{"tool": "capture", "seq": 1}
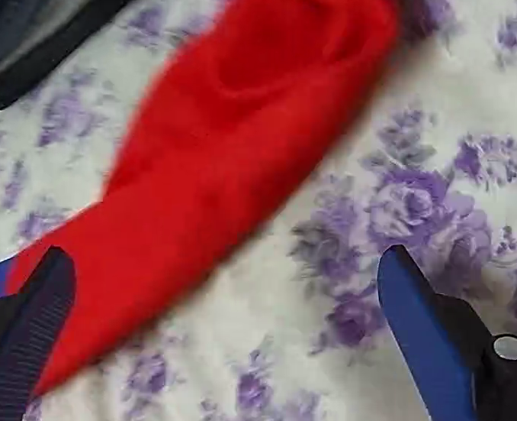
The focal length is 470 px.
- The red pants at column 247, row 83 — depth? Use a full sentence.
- In camera coordinates, the red pants at column 247, row 83 have a depth of 7.0 inches.
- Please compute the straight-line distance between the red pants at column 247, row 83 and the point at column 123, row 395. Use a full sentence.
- The actual distance between the red pants at column 247, row 83 and the point at column 123, row 395 is close to 5.6 inches.
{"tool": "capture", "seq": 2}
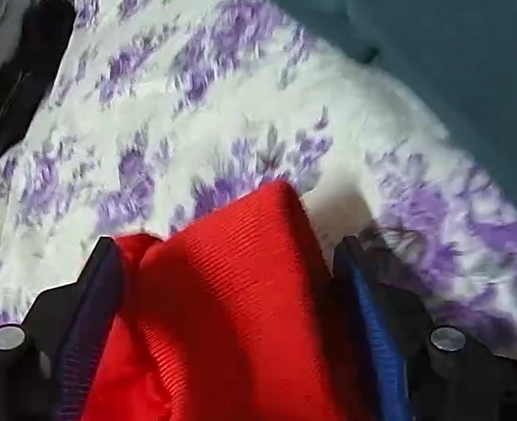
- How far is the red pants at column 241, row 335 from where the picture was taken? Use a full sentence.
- Relative to the camera, the red pants at column 241, row 335 sit at a depth of 4.4 inches.
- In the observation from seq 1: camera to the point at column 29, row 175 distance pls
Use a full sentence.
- The camera sees the point at column 29, row 175 at a depth of 12.3 inches.
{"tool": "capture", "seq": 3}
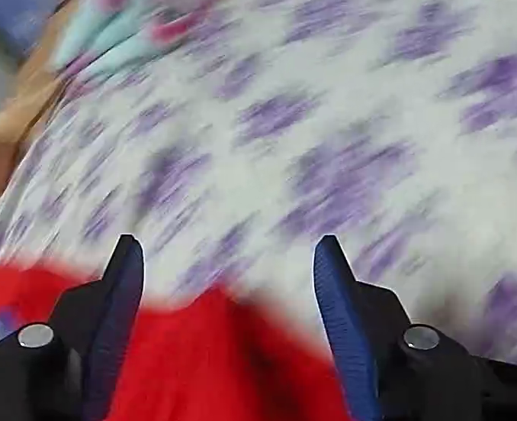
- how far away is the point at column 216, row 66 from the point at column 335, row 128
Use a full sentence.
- The straight-line distance between the point at column 335, row 128 and the point at column 216, row 66 is 7.3 inches.
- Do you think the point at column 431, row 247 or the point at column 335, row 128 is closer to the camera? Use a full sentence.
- Depth-wise, of the point at column 431, row 247 and the point at column 335, row 128, the nearer is the point at column 431, row 247.
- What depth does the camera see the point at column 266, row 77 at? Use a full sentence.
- The scene depth at the point at column 266, row 77 is 12.7 inches.
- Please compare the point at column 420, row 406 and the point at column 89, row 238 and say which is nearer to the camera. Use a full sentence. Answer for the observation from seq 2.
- Of the point at column 89, row 238 and the point at column 420, row 406, the one nearer the lens is the point at column 420, row 406.
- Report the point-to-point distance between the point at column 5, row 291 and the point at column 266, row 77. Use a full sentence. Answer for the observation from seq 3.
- As the crow flies, the point at column 5, row 291 to the point at column 266, row 77 is 9.9 inches.
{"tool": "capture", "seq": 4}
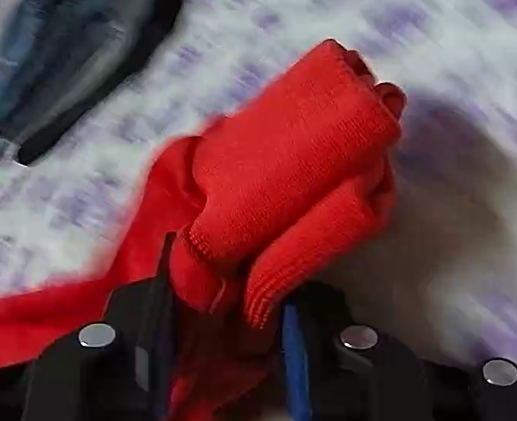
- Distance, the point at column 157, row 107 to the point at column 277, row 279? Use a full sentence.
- The vector from the point at column 157, row 107 to the point at column 277, row 279 has a length of 12.6 inches.
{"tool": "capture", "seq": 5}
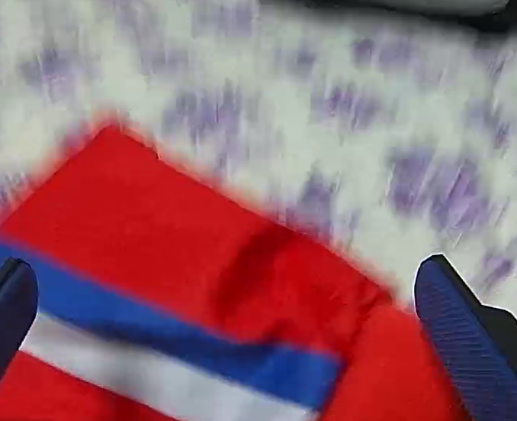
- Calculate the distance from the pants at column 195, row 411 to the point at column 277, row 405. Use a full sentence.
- The 3D distance between the pants at column 195, row 411 and the point at column 277, row 405 comes to 1.0 inches.
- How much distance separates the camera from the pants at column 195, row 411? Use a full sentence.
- The pants at column 195, row 411 sit 5.6 inches from the camera.
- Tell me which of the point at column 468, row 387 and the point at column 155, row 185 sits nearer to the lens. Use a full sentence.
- The point at column 468, row 387 and the point at column 155, row 185 differ in depth, and the closer of them is the point at column 468, row 387.
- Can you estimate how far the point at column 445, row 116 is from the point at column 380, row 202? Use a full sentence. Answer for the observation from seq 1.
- Measured point to point, the point at column 380, row 202 and the point at column 445, row 116 are 1.4 inches apart.
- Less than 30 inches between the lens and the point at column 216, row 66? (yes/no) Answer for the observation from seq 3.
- yes
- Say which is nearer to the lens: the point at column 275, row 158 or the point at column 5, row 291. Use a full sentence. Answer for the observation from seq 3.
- In the comparison between the point at column 275, row 158 and the point at column 5, row 291, the closer to the camera is the point at column 275, row 158.
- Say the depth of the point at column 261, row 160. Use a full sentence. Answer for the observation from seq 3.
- The depth of the point at column 261, row 160 is 10.9 inches.
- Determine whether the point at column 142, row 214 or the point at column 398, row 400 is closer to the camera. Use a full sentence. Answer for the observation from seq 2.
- Of the point at column 142, row 214 and the point at column 398, row 400, the shallower in depth is the point at column 398, row 400.
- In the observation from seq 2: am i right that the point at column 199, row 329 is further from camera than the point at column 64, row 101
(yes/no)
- no
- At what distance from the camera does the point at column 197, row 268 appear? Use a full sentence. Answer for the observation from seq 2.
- Seen from the camera, the point at column 197, row 268 lies at a depth of 4.8 inches.
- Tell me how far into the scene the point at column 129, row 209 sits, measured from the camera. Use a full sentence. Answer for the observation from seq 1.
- Along the camera's viewing axis, the point at column 129, row 209 is 7.7 inches out.
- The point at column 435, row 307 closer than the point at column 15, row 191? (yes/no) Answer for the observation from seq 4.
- yes
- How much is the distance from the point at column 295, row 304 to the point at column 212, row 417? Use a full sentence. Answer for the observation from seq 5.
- The vector from the point at column 295, row 304 to the point at column 212, row 417 has a length of 2.0 inches.
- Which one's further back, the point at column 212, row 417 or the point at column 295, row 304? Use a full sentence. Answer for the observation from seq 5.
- Measured from the camera, the farther of the point at column 212, row 417 and the point at column 295, row 304 is the point at column 295, row 304.
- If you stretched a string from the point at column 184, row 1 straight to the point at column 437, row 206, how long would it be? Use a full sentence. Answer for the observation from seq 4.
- The point at column 437, row 206 lies at a distance from the point at column 184, row 1 of about 20.4 inches.
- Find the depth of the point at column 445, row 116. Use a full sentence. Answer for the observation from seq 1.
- The camera's distance to the point at column 445, row 116 comes out to 5.7 inches.
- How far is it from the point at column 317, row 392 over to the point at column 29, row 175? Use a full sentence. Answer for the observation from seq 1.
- Taking depth into account, the point at column 317, row 392 and the point at column 29, row 175 are 10.4 inches apart.
